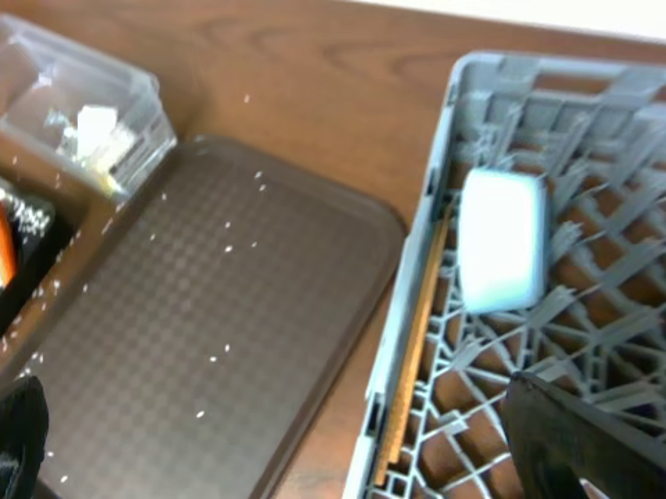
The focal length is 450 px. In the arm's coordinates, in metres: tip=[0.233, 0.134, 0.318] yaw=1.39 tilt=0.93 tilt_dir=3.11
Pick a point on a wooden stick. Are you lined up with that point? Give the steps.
Wooden stick: pixel (397, 417)
Going straight down, the gripper lands at: (353, 466)
Offset right in the image ≈ 0.039 m
Offset up in the image ≈ 0.035 m
Image right, in the arm's axes = (cos(yaw), sin(yaw)) = (cos(1.39), sin(1.39)) = (0.180, 0.984)
Image up, in the arm's axes = (-sin(yaw), cos(yaw)) = (-0.984, 0.180)
Move = offset right * image right + offset up * image up = 0.039 * (0.180, 0.984) + 0.035 * (-0.984, 0.180) = (-0.027, 0.045) m
Target = tip + move = (0.233, 0.134) + (-0.027, 0.045) = (0.206, 0.179) m
Length of the move = sqrt((-0.027)^2 + 0.045^2) = 0.052 m
Lined up (within 0.02 m)? 0.052 >= 0.02, so no
